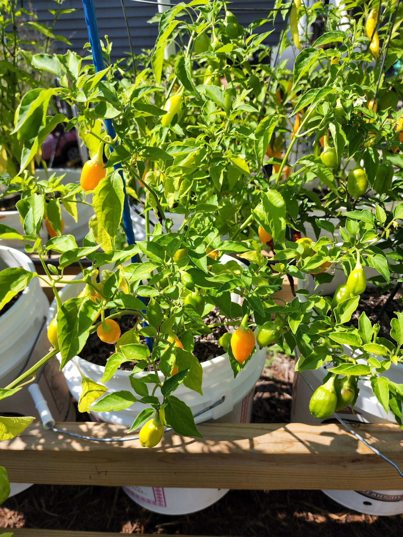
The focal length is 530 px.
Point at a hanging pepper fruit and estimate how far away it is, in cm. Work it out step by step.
Pixel: (372, 33)
Endpoints: (371, 9), (375, 59)
Apparent span = √((375 − 371)² + (59 − 9)²) = 50 px
Real span ≈ 7.8 cm
Distance = focal length × real span / apparent span = 530 × 7.8 / 50 = 82.7 cm
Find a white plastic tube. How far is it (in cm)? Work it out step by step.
Pixel: (41, 406)
Endpoints: (31, 384), (50, 427)
Apparent span = √((50 − 31)² + (427 − 384)²) = 47 px
Real span ≈ 6.9 cm
Distance = focal length × real span / apparent span = 530 × 6.9 / 47 = 77.8 cm
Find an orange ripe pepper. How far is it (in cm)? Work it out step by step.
Pixel: (93, 171)
Endpoints: (85, 191), (103, 144)
Apparent span = √((103 − 85)² + (191 − 144)²) = 50 px
Real span ≈ 5.8 cm
Distance = focal length × real span / apparent span = 530 × 5.8 / 50 = 61.5 cm
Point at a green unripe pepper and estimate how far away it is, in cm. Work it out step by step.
Pixel: (357, 279)
Endpoints: (356, 294), (358, 253)
Apparent span = √((358 − 356)² + (294 − 253)²) = 41 px
Real span ≈ 4.6 cm
Distance = focal length × real span / apparent span = 530 × 4.6 / 41 = 59.5 cm
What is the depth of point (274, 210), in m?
0.600
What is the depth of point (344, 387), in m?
0.605
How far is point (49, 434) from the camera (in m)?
0.745
